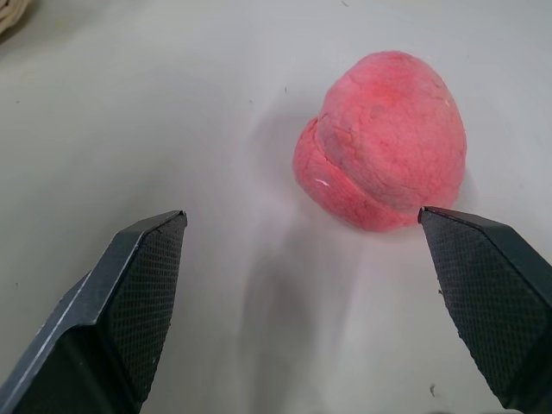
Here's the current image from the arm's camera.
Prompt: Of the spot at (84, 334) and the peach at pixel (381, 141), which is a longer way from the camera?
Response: the peach at pixel (381, 141)

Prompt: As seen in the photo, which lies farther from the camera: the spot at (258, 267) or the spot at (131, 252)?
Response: the spot at (258, 267)

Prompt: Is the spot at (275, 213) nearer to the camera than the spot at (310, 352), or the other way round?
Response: the spot at (310, 352)

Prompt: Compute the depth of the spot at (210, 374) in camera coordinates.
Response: 11.4 cm

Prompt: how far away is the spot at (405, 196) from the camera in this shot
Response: 12.8 cm

